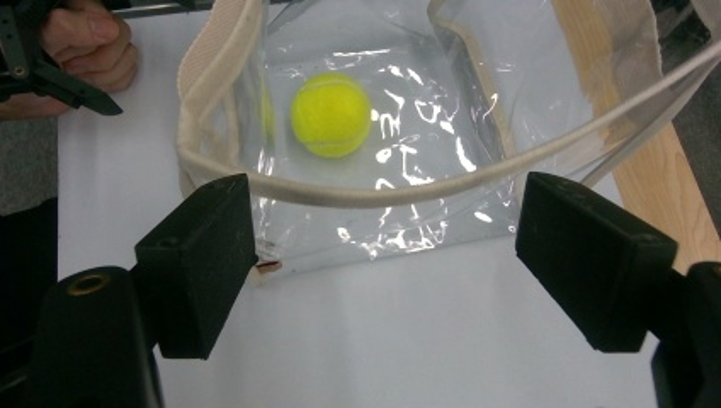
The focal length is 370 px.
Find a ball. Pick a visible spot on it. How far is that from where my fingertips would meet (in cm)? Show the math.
Where the fingertips would meet: pixel (389, 225), depth ~ 11.2 cm
Ball: pixel (332, 116), depth ~ 28.7 cm
Forward = object depth - fingertip depth = 28.7 - 11.2 = 17.5 cm
Right of the fingertips ~ -3.0 cm
Down from the fingertips ~ -7.4 cm
Straight-line distance = sqrt(forward**2 + right**2 + down**2) = sqrt(17.5**2 + (-3.0)**2 + (-7.4)**2) = 19.2 cm
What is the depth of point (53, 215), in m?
0.438
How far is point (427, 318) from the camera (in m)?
0.307
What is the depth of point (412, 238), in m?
0.321
